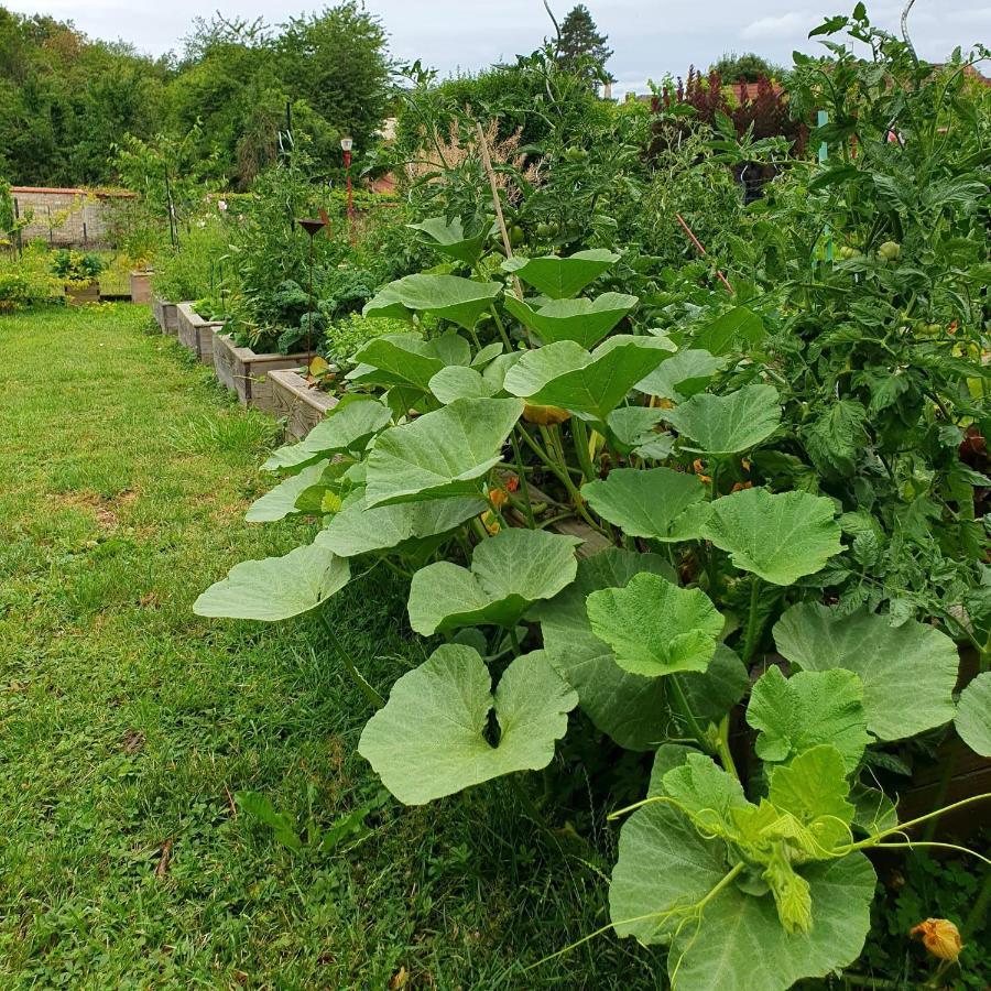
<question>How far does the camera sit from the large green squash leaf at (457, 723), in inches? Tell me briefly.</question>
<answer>The z-distance from the camera to the large green squash leaf at (457, 723) is 71.0 in.</answer>
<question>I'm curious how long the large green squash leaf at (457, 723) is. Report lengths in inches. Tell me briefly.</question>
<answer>The physical length of the large green squash leaf at (457, 723) comes to roughly 12.2 in.</answer>
